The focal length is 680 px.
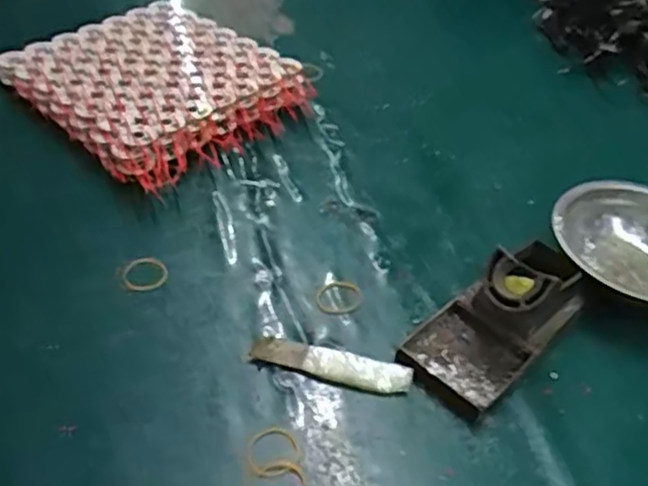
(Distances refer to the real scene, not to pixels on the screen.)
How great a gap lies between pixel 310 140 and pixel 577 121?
276 mm

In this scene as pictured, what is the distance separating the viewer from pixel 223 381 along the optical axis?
1.409 ft

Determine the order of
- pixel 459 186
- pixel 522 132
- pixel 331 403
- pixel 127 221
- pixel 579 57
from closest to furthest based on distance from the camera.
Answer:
pixel 331 403 → pixel 127 221 → pixel 459 186 → pixel 522 132 → pixel 579 57

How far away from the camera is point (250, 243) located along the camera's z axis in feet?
1.69

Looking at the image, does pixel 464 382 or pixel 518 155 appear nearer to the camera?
pixel 464 382

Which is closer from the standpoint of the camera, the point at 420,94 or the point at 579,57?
the point at 420,94

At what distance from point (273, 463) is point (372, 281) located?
165 millimetres

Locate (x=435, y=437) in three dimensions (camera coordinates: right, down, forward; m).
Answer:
(0.069, 0.121, 0.416)

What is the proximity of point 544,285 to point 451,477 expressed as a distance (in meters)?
0.13

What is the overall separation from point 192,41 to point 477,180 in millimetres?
319

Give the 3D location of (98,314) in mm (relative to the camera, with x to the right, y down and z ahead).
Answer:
(-155, 50, 460)

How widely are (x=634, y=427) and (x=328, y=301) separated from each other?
0.713ft

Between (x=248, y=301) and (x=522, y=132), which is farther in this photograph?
(x=522, y=132)

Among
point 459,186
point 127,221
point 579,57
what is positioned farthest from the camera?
point 579,57

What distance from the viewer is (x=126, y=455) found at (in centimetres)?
38.2

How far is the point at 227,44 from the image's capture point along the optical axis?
68.9cm

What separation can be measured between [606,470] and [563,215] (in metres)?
0.20

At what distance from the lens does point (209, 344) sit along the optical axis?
17.87 inches

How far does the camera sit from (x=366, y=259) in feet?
1.71

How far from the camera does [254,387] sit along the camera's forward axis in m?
0.43

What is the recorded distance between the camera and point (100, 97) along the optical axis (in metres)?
0.60

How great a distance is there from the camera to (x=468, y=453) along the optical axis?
0.41 metres

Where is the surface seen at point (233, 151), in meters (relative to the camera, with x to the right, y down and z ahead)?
(-0.079, -0.080, 0.592)
